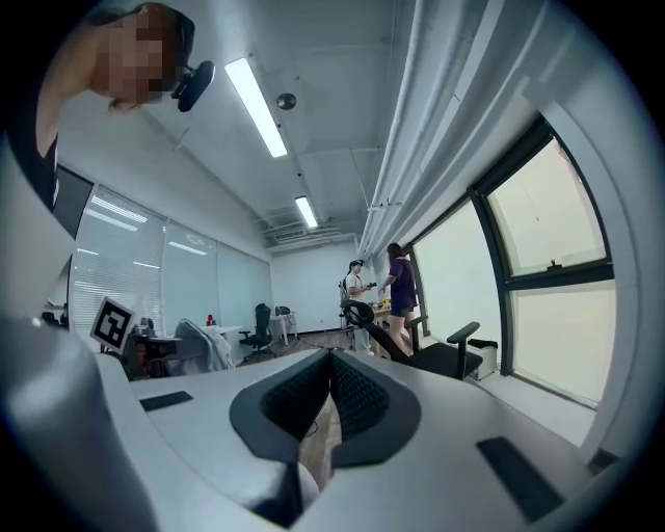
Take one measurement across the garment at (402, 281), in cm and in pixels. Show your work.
Real size ≈ 62.0 cm
Edges: (402, 257), (404, 307)
Apparent size = √((404 − 402)² + (307 − 257)²) = 50 px
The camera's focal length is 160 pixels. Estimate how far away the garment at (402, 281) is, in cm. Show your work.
Distance from the camera = focal length × real size / apparent size = 160 × 62.0 / 50 = 198.4 cm
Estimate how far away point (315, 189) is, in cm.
319.2
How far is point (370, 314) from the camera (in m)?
0.865
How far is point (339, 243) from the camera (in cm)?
495.3
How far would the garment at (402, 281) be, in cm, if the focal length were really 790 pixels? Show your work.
Distance from the camera = focal length × real size / apparent size = 790 × 62.0 / 50 = 979.6 cm
